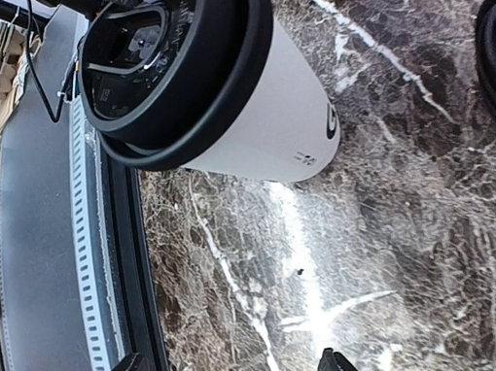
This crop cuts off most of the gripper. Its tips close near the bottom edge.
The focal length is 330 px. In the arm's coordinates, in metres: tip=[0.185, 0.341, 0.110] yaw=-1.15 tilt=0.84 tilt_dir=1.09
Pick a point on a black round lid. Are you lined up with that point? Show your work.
Black round lid: at (156, 59)
Going straight down, the gripper lands at: (335, 318)
Offset right in the image ≈ -0.013 m
Offset up in the image ≈ 0.098 m
Image right, in the arm's axes = (cos(yaw), sin(yaw)) = (cos(-1.15), sin(-1.15)) = (0.408, -0.913)
Image up, in the arm's axes = (-sin(yaw), cos(yaw)) = (0.913, 0.408)
Move = offset right * image right + offset up * image up = -0.013 * (0.408, -0.913) + 0.098 * (0.913, 0.408) = (0.084, 0.052) m
New position = tip + move = (0.185, 0.341) + (0.084, 0.052) = (0.269, 0.393) m
Distance to move = sqrt(0.084^2 + 0.052^2) = 0.099 m
Lined up (within 0.02 m)? 0.099 >= 0.02, so no
